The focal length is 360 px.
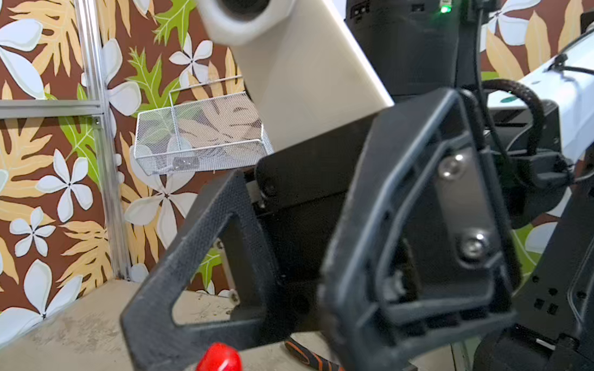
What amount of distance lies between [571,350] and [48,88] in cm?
86.4

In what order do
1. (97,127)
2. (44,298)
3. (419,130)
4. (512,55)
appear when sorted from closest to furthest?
1. (419,130)
2. (512,55)
3. (44,298)
4. (97,127)

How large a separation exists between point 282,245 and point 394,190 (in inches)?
3.02

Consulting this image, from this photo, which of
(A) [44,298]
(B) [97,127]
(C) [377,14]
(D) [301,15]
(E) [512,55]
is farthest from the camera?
(B) [97,127]

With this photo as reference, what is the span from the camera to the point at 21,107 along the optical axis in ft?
1.97

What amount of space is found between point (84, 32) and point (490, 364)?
897mm

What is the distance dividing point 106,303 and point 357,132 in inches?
29.32

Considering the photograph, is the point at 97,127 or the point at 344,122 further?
the point at 97,127

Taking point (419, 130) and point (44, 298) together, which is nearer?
point (419, 130)

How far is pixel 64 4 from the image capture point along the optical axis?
0.72m

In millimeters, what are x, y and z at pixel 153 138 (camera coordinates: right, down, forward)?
(-292, -89, 705)

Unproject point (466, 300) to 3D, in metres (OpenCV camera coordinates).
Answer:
(0.041, 0.028, 0.100)

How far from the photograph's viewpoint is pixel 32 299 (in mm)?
636

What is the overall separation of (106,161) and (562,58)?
822 millimetres

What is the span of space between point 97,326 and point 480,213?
69.4 cm

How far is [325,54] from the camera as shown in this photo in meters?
0.13

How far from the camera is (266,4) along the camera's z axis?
0.13 m

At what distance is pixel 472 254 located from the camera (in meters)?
0.11

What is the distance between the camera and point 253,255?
0.451 feet

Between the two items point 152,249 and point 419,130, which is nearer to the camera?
point 419,130

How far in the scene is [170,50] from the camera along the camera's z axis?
73.7 centimetres

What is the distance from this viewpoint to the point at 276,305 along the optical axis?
0.466 ft

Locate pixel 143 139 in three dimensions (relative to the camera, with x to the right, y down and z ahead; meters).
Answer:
(-0.299, -0.084, 0.669)
